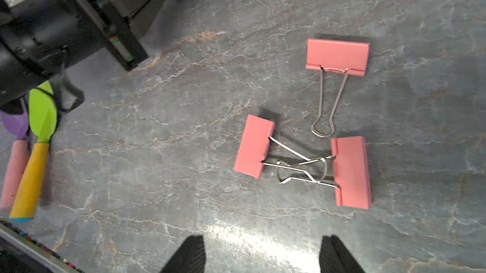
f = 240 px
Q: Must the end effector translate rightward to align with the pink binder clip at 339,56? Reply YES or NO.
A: YES
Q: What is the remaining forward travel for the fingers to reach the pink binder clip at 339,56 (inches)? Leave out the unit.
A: 5.6
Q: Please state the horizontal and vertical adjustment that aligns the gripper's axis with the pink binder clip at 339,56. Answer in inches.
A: right: 2.6 and up: 1.5
